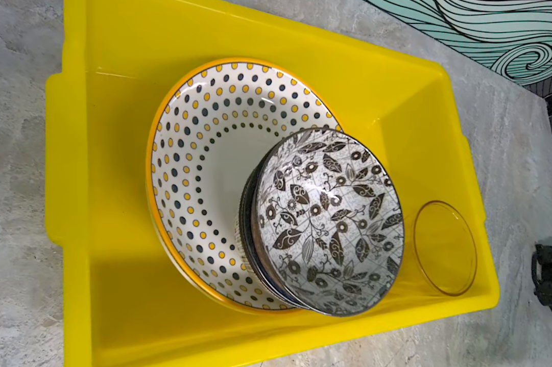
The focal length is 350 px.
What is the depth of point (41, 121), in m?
0.272
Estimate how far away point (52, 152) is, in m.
0.183
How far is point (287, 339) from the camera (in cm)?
22.0
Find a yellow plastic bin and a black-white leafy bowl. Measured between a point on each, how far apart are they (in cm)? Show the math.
Yellow plastic bin: at (198, 27), depth ≈ 26.3 cm
Black-white leafy bowl: at (320, 223), depth ≈ 27.5 cm
Gap in the image plane ≈ 16.9 cm
Depth gap = 27.5 - 26.3 = 1.2 cm
Distance = √(gap in the image plane² + depth gap²) = √(16.9² + 1.2²) = 16.9 cm
